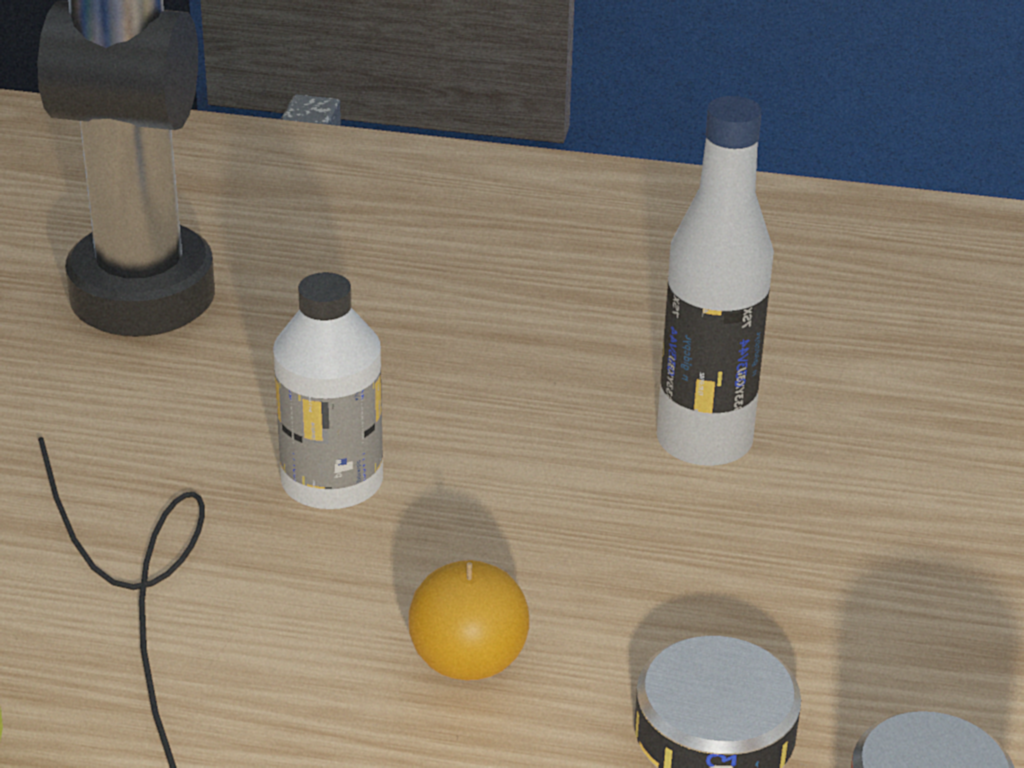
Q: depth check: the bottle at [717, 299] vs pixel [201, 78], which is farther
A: Pixel [201, 78]
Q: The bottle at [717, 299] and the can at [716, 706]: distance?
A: 0.26 meters
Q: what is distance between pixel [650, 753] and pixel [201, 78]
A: 2.32 meters
